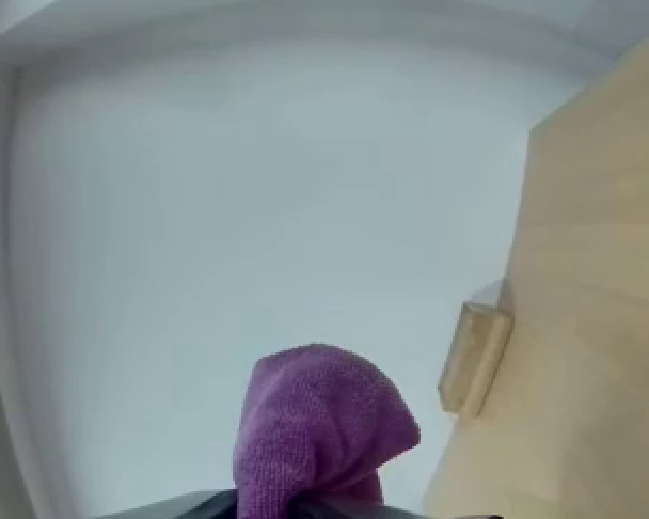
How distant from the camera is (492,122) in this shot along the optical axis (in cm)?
68.5

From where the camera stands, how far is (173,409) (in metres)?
0.860

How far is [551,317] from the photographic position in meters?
0.464

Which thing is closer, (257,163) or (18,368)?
(257,163)

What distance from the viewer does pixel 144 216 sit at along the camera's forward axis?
2.748ft

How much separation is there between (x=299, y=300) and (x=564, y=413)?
578 millimetres

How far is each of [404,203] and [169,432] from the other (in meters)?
0.968

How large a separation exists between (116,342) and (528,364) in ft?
3.579

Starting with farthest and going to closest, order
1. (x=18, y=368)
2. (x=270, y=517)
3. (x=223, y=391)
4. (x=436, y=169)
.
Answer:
(x=18, y=368)
(x=223, y=391)
(x=436, y=169)
(x=270, y=517)

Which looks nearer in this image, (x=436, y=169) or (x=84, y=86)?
(x=436, y=169)

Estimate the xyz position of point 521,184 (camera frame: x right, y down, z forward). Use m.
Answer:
(0.430, -0.174, 0.682)

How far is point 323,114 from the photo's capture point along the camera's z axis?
0.744 meters

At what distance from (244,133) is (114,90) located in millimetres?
477

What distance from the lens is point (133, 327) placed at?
86.8 centimetres

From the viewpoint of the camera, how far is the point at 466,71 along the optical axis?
2.247ft

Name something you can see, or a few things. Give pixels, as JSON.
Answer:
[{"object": "fuzzy purple cloth", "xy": [319, 409]}]

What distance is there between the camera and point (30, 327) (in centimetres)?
95.9

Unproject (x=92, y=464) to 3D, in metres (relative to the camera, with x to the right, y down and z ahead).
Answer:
(-0.964, 0.830, 0.957)
